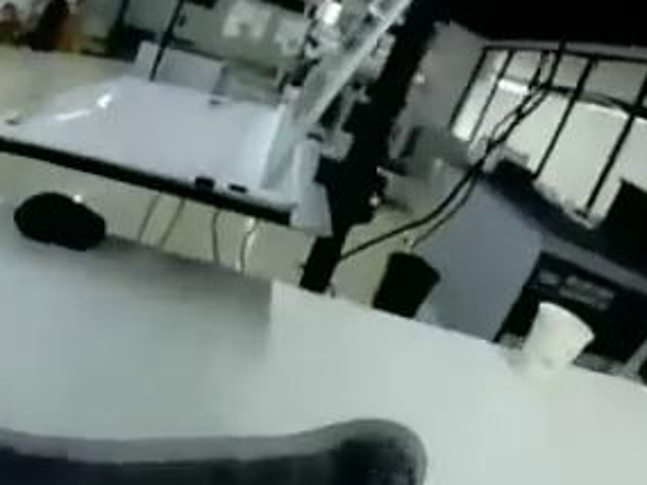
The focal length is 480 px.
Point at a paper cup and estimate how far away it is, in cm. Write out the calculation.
Location: (559, 336)
Opposite edges: (539, 375), (570, 314)
Size in the image = √((570 - 539)² + (375 - 314)²) = 68 px
Physical size ≈ 7.8 cm
Depth = focal length × physical size / size in the image = 480 × 7.8 / 68 = 55.1 cm
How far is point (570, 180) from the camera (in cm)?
417.5
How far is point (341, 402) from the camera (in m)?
0.374
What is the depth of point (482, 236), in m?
2.304
